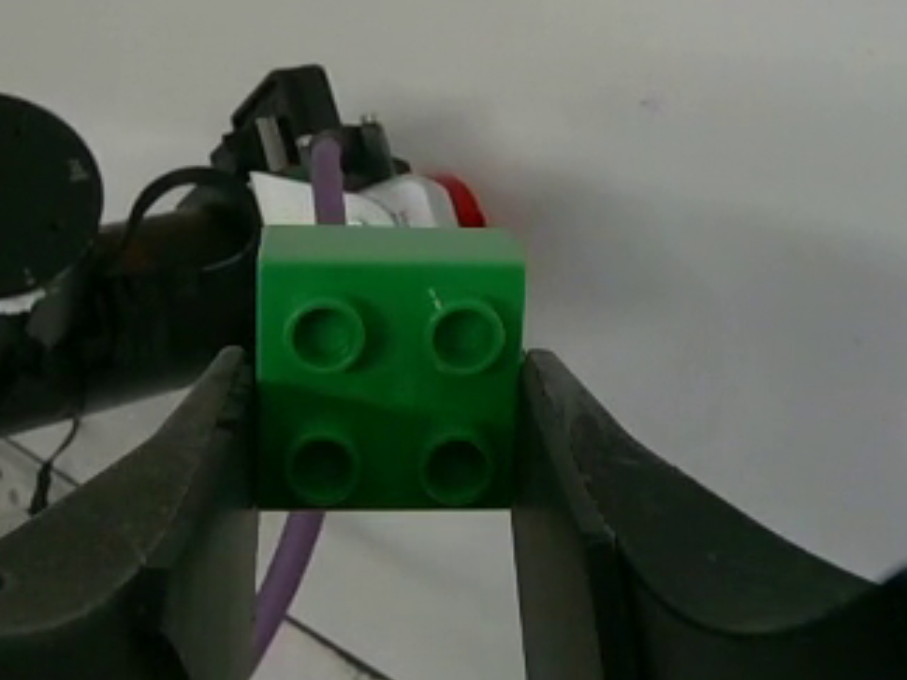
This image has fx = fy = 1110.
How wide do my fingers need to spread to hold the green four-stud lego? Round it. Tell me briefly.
Just about 3 cm.
